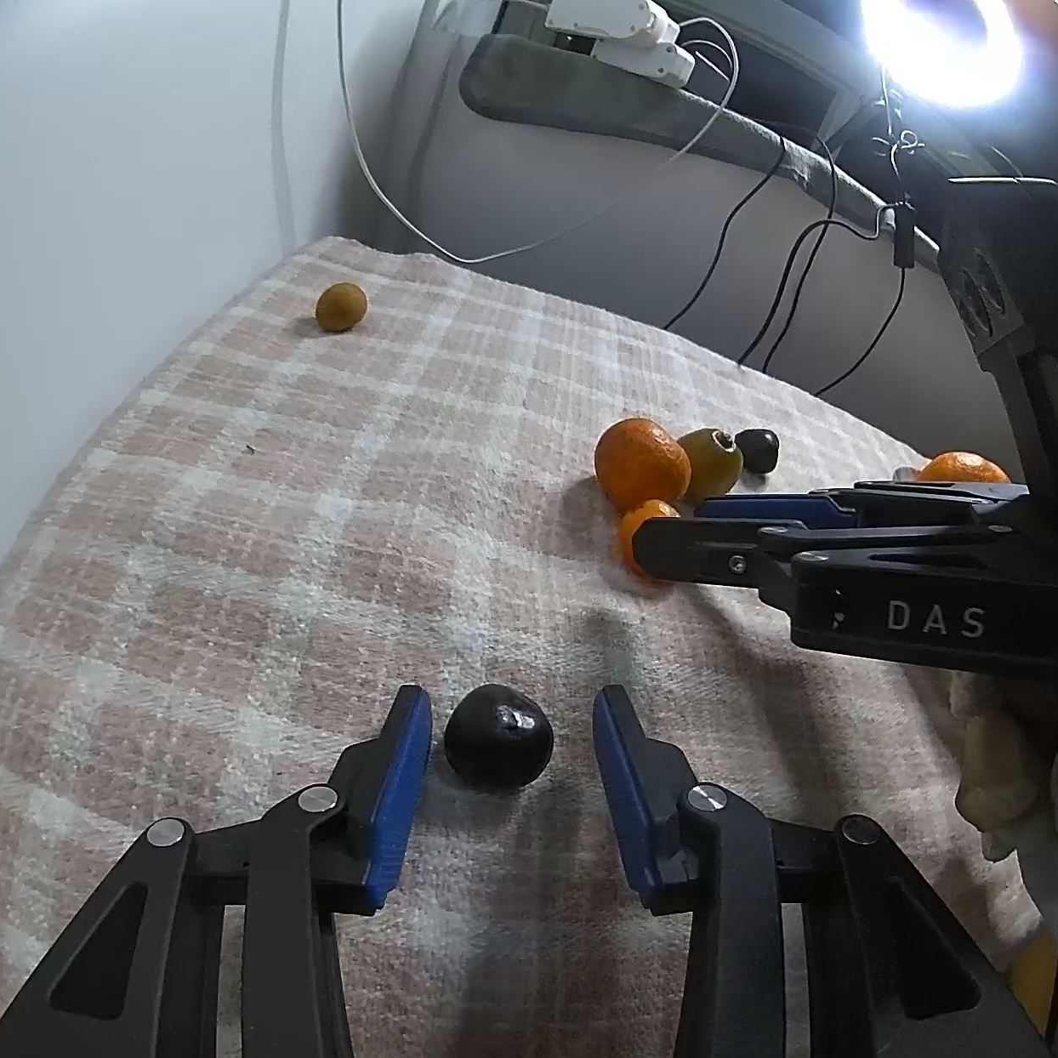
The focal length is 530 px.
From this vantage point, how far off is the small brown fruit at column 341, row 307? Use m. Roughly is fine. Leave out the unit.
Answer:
0.23
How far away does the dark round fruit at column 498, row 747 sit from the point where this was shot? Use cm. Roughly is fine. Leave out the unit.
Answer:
11
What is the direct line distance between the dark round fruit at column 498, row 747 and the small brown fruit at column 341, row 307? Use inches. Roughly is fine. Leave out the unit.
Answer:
9
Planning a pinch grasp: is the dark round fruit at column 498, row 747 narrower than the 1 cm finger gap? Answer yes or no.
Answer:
no
